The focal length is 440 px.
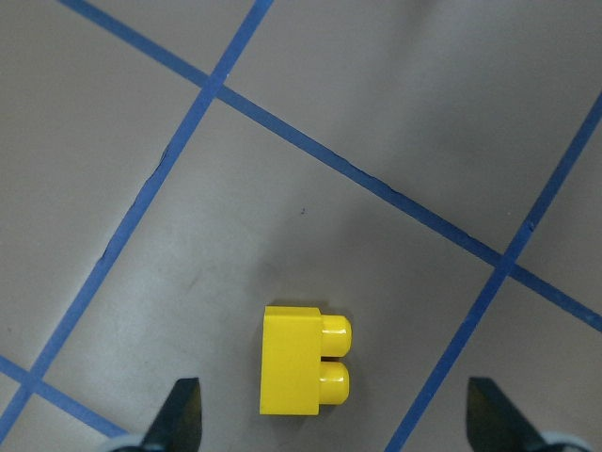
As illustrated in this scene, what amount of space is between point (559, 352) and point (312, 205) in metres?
0.21

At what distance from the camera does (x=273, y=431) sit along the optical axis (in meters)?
0.31

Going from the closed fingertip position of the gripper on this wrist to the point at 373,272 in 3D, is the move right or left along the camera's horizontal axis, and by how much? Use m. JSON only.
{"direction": "right", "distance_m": 0.037}

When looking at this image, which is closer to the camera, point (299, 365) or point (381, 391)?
point (299, 365)

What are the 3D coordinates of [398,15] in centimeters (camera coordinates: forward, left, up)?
(30.3, -6.6, 14.7)

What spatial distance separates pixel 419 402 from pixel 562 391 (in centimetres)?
10.5

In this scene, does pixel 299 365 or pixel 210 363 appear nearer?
pixel 299 365

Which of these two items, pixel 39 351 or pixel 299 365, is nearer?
pixel 299 365

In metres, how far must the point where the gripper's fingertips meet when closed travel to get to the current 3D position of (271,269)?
0.15

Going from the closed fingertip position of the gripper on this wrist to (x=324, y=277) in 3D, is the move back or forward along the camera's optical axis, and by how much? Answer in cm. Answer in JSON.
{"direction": "forward", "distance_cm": 14.5}

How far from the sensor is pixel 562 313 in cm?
31.2

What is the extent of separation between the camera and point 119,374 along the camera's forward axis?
0.988 ft

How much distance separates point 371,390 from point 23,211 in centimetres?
27.0

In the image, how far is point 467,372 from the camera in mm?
311

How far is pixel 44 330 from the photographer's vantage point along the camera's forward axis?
29.8 cm

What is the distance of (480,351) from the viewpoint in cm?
31.1

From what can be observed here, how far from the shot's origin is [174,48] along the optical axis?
0.30m

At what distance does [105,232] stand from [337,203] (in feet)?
0.53

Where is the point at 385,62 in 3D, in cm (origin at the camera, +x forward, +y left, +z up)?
(30.4, -5.7, 11.5)

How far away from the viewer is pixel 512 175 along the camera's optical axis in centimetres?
30.8

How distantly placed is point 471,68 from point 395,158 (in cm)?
8.3

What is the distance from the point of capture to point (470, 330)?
1.017 feet

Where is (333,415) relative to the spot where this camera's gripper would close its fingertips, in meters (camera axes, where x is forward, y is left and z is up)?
(0.148, -0.009, -0.075)

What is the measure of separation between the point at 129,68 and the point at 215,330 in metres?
0.19

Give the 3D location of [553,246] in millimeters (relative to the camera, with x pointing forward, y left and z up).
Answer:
(311, -178, -13)
